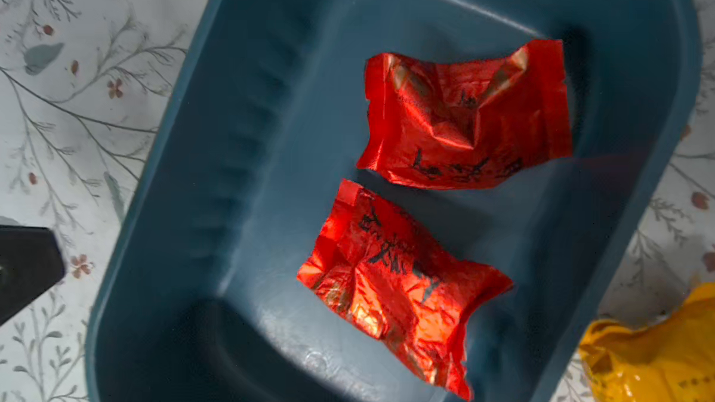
What is the depth value of the crinkled red tea bag at (469, 122)? (Unit: cm) Round it. Digits only. Answer: 16
In the real world, how long is the crinkled red tea bag at (469, 122)? (Unit: cm) Round it. Digits only. Answer: 8
